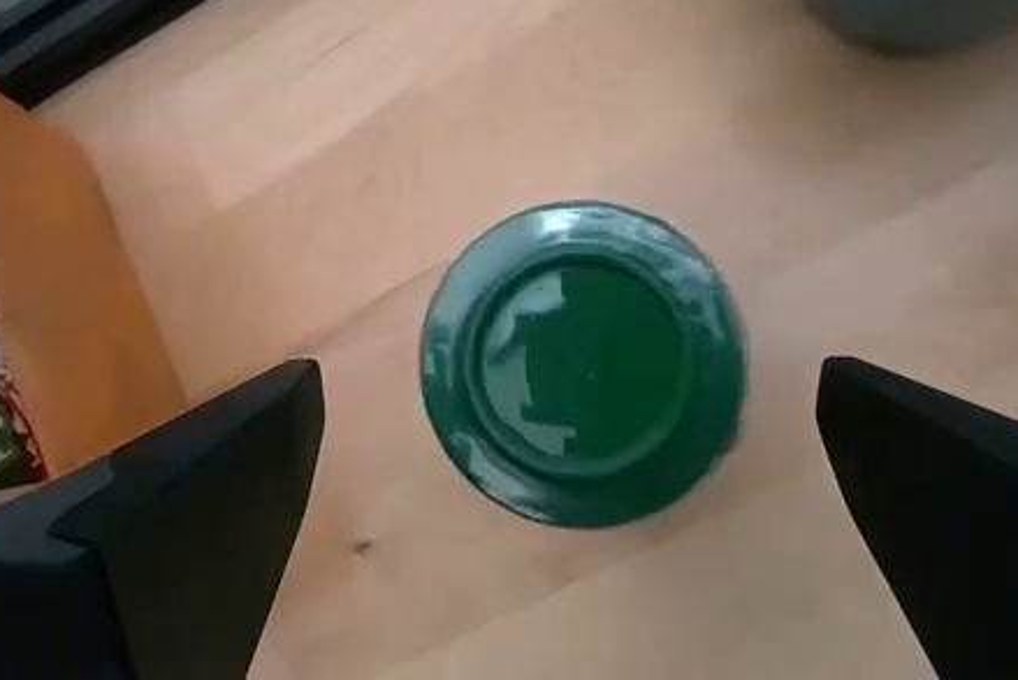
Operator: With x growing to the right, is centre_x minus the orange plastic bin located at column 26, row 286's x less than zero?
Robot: no
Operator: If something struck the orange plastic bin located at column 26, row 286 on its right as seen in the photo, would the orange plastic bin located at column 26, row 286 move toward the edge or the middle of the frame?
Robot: the edge
